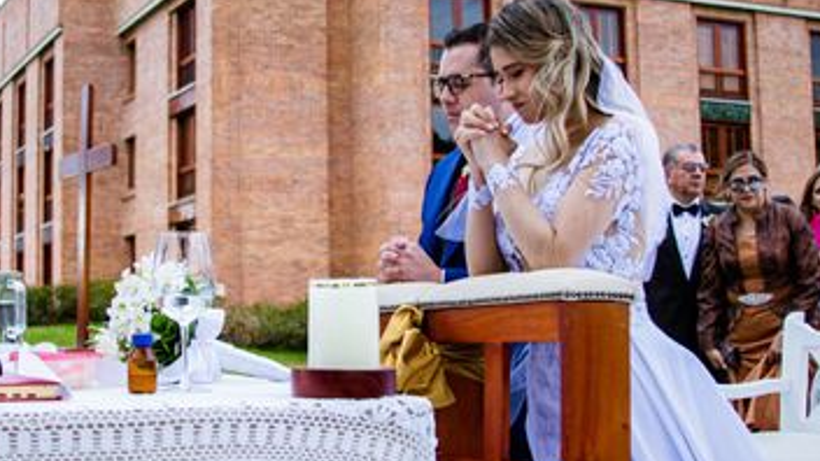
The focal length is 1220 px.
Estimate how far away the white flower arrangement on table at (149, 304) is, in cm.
307.0
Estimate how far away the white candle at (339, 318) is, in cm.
249.2
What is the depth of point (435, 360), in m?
3.012
